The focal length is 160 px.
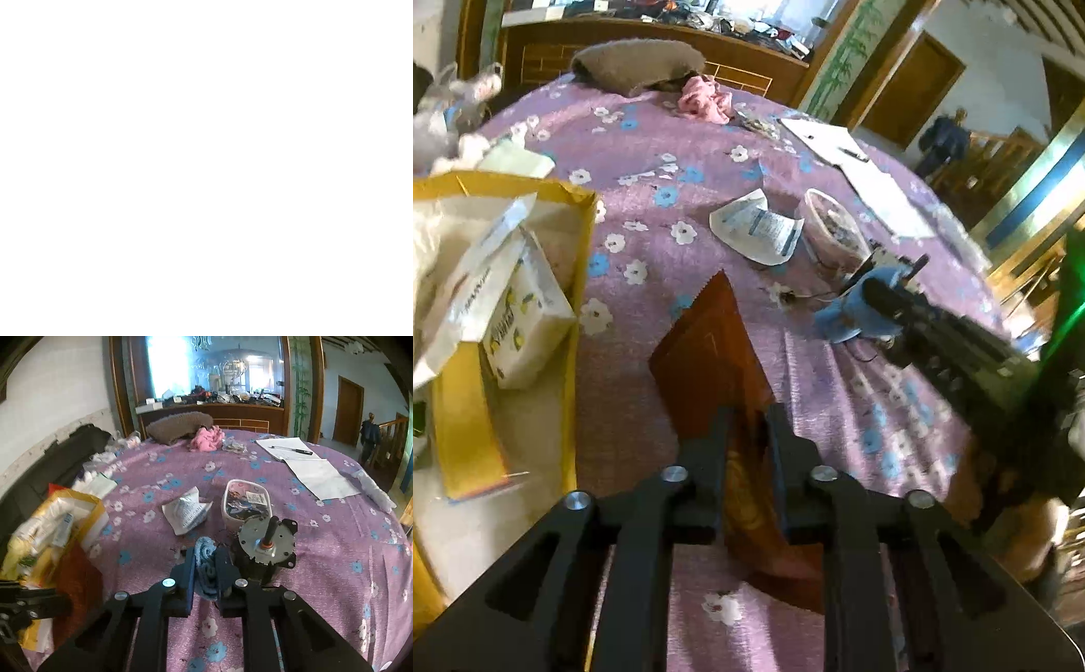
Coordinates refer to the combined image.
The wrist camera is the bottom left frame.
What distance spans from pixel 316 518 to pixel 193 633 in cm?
24.5

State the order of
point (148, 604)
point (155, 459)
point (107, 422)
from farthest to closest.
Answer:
point (107, 422), point (155, 459), point (148, 604)

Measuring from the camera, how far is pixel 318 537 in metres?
0.190

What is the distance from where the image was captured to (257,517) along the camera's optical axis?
0.161 m

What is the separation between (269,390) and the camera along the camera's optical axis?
868 mm

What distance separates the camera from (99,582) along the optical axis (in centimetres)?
15.6

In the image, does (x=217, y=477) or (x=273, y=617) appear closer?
(x=273, y=617)

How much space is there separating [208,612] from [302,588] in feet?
0.355

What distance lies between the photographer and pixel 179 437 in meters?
0.492

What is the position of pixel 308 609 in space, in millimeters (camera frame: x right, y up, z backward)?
(49, -47, -52)

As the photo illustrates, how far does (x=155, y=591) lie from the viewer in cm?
7.1

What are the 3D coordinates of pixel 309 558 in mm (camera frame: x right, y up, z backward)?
(136, -62, -168)

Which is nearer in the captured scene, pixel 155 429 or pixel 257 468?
pixel 257 468

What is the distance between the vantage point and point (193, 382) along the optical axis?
1.051 meters

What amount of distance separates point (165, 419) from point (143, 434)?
100.4 centimetres

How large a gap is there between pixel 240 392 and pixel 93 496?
3.758ft

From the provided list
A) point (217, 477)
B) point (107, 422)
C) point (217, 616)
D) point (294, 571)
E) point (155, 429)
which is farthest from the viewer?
point (107, 422)

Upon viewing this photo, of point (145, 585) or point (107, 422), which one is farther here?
point (107, 422)

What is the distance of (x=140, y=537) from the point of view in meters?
0.218

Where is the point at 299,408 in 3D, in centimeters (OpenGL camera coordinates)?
(72.6, 78.2, -86.9)

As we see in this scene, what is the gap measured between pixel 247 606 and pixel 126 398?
1.817m

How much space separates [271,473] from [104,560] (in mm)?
355

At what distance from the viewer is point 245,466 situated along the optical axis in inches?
13.38
